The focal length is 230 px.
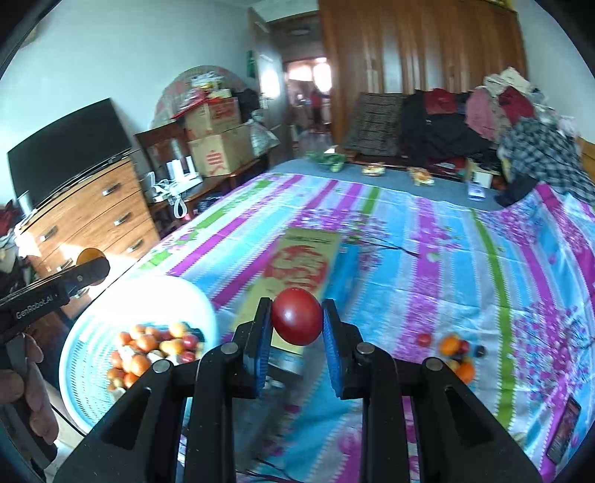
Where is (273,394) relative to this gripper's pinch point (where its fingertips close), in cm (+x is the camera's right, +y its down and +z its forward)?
(-3.0, 15.3, 12.0)

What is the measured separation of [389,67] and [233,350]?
2.179 metres

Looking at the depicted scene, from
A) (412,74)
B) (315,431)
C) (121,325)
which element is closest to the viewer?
(315,431)

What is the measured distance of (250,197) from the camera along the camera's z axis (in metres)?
0.939

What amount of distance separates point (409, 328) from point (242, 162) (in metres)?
1.715

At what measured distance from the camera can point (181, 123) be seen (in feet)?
4.826

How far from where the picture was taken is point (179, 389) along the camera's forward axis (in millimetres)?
61

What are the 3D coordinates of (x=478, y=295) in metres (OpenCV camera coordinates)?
(0.450, 0.120, 0.423)

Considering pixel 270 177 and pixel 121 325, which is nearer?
pixel 121 325

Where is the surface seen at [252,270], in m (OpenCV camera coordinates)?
(-0.113, 0.058, 0.577)

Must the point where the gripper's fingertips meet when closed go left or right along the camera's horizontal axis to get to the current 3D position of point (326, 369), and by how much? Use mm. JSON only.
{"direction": "right", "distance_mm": 49}

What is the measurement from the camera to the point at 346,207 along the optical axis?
2.681 feet

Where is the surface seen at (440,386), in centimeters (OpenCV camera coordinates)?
(4.7, 4.5, 5.3)

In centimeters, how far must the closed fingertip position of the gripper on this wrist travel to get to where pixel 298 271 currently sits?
26.2

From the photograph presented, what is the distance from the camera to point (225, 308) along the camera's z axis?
0.475 metres

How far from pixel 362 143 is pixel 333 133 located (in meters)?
0.345

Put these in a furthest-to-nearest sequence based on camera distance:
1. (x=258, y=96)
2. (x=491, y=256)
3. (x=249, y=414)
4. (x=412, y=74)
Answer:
1. (x=258, y=96)
2. (x=412, y=74)
3. (x=491, y=256)
4. (x=249, y=414)

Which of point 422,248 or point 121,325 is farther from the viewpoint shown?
point 422,248

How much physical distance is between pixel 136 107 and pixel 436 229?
1.961m

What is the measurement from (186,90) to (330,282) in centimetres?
196.8

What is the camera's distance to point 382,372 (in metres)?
0.063

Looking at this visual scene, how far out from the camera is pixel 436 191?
0.899 m

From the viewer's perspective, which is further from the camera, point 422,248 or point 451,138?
point 451,138

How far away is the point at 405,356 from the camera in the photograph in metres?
0.353

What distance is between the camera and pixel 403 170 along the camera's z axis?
1.124 meters

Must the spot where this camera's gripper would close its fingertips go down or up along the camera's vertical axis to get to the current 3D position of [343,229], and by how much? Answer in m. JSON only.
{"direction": "up", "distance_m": 0.092}

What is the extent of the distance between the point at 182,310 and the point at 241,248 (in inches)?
11.18
